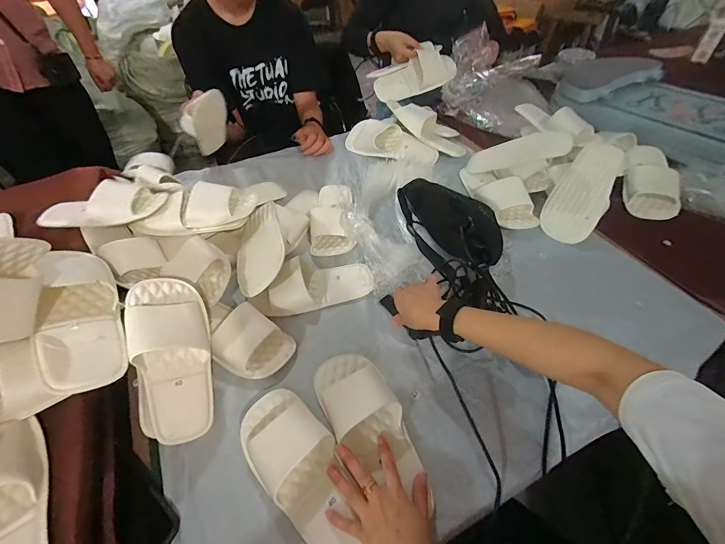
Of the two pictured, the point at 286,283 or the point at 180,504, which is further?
the point at 286,283

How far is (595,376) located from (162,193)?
78.1 cm

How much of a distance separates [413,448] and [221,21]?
127.9 cm

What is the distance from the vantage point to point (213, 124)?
831 mm

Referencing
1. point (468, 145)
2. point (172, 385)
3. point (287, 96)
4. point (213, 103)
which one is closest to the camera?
point (172, 385)

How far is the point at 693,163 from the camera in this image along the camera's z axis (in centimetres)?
79.5

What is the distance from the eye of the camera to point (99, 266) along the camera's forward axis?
0.533m

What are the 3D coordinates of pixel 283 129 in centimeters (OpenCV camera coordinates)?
(-29.5, -53.2, 127.0)

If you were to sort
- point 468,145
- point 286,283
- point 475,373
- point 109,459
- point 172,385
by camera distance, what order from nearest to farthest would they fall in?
point 109,459 → point 172,385 → point 475,373 → point 286,283 → point 468,145

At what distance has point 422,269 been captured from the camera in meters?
0.664

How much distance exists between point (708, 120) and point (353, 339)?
3.407 feet

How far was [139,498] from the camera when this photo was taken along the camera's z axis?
45.5cm

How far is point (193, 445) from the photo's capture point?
1.580 ft

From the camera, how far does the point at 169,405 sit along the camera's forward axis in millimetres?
479

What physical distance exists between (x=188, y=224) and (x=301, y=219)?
8.88 inches

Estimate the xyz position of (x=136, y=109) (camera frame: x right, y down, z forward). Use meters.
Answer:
(-1.268, -0.915, 1.909)

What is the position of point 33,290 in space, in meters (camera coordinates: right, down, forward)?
(-0.402, 0.023, 0.415)

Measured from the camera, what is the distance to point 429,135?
999 mm

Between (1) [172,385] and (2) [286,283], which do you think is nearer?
(1) [172,385]

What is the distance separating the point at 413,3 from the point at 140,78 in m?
1.645

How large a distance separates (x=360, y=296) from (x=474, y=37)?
3.011 ft

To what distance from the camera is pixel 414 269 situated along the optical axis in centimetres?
67.2

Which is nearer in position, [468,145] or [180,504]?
[180,504]
